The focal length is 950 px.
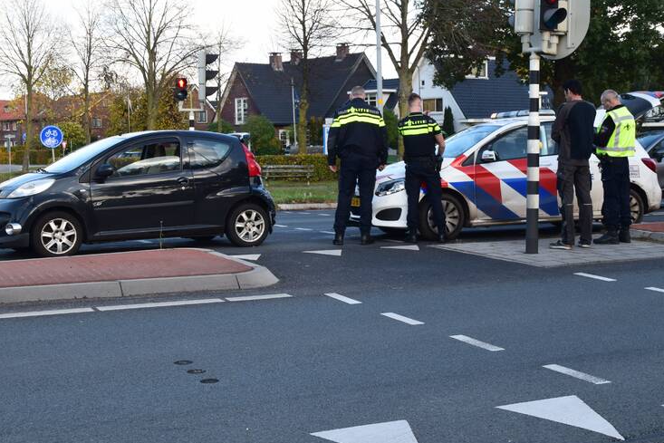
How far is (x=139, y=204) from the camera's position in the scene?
1188cm

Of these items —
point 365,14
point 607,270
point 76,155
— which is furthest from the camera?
point 365,14

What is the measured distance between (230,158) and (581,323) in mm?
6296

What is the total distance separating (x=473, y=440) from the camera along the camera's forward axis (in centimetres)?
460

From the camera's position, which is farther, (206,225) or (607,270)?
(206,225)

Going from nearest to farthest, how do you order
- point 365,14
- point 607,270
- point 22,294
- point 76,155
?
point 22,294 < point 607,270 < point 76,155 < point 365,14

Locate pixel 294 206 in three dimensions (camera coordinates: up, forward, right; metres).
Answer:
(0.36, 22.61, -0.88)

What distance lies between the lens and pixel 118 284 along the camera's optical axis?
340 inches

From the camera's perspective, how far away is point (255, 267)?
955 centimetres

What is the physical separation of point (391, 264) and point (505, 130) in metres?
3.62

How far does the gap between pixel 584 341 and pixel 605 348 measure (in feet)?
0.75

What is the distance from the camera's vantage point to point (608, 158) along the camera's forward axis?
477 inches

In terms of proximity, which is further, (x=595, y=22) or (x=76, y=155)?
(x=595, y=22)

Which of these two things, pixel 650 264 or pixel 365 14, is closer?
pixel 650 264

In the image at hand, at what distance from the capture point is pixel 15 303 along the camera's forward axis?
8215mm

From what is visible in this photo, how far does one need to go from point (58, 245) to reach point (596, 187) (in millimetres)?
7476

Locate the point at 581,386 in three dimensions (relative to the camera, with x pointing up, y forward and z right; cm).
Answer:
(-97, 557, 146)

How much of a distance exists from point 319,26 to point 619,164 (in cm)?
2618

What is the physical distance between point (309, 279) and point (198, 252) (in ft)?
5.16

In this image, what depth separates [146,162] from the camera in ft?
39.6

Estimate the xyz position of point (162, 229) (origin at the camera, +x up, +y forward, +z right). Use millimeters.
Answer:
(-102, 12071, -2128)

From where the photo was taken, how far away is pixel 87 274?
8.99 meters

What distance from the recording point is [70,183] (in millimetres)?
11449
